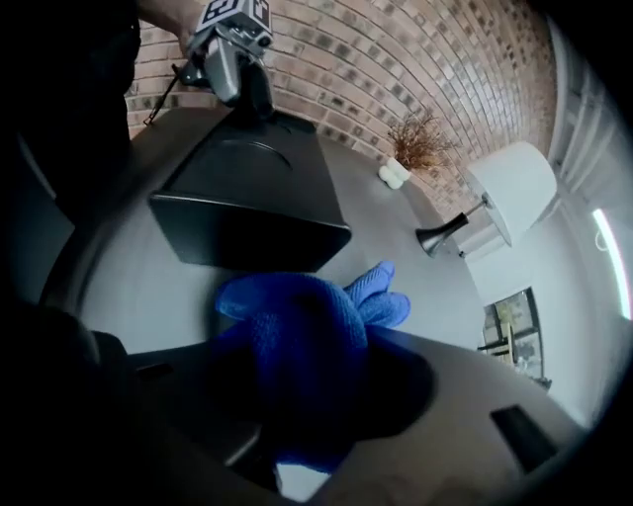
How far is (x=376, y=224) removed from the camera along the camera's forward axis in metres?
0.299

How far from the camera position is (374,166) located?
516 mm

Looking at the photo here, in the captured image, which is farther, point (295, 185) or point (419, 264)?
point (419, 264)

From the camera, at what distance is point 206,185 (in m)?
0.081

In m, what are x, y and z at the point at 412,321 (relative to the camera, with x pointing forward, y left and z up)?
(0.211, -0.160, -0.119)

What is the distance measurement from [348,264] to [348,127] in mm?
629

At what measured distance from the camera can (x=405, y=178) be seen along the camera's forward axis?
0.417m

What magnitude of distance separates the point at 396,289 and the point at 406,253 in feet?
0.362

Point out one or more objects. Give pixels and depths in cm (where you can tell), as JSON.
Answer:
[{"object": "blue cloth", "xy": [296, 336]}, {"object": "tray", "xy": [247, 197], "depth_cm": 9.1}]

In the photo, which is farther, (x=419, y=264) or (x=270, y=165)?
(x=419, y=264)

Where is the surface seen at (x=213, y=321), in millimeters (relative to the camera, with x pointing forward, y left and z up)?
(108, 92, -63)

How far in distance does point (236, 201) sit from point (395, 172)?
506 millimetres

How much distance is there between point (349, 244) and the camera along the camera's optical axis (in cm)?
23.2

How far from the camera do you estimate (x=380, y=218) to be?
1.047 feet

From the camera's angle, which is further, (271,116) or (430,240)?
(430,240)

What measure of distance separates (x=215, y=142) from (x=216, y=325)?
0.169m

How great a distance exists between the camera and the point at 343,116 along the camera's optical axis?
473mm

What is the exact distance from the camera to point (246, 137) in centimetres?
13.0
